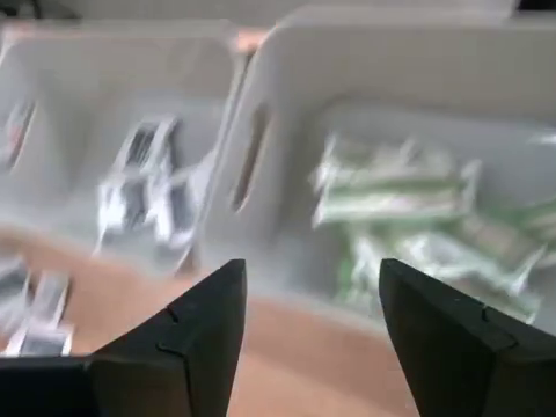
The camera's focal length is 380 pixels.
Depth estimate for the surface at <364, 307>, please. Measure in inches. Roughly 8.3 in.
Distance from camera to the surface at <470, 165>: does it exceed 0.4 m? Nope.
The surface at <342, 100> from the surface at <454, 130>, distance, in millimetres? Roughly 71 mm.
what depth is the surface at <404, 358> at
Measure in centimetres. Roughly 8.9 cm.
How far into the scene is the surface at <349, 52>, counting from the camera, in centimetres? Roughly 19.2 cm.
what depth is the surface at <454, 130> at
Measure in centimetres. Roughly 21.7 cm.
